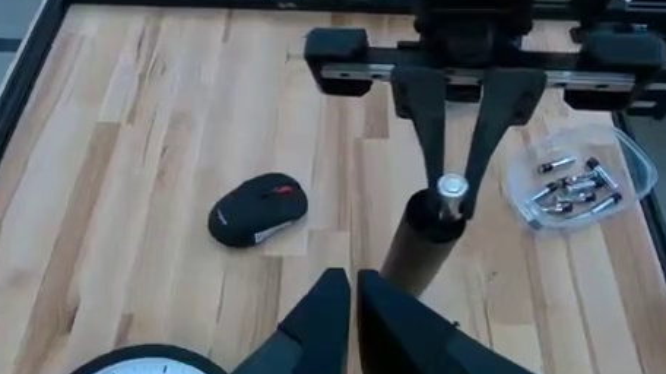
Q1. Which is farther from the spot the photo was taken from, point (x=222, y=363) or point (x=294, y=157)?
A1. point (x=294, y=157)

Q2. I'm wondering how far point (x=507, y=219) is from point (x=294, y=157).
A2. 25.5 cm

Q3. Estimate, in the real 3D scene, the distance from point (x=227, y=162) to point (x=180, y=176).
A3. 5.6 cm

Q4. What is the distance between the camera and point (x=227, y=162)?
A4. 56.2 cm

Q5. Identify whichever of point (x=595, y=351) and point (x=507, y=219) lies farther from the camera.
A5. point (x=507, y=219)

